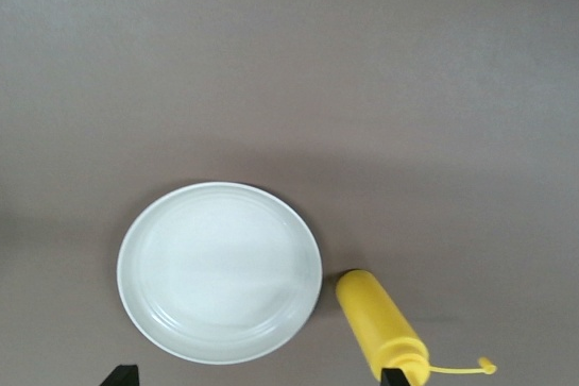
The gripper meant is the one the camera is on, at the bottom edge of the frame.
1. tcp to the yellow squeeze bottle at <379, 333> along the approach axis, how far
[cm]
About 17.4cm
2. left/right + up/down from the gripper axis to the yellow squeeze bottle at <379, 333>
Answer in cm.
8.6cm right, 4.9cm down
